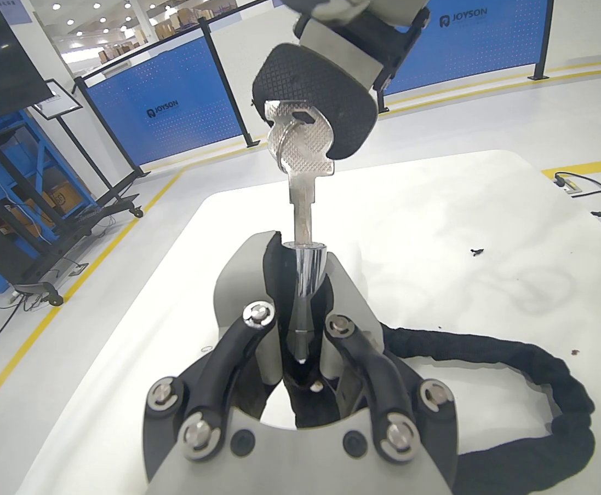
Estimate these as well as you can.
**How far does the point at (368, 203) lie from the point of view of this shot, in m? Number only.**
0.415

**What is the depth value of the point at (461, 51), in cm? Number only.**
219.8

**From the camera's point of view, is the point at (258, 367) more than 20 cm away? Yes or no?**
no

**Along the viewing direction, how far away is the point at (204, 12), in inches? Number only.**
102.8

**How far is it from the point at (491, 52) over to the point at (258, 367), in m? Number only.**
3.176

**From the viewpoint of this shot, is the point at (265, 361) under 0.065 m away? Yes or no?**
no

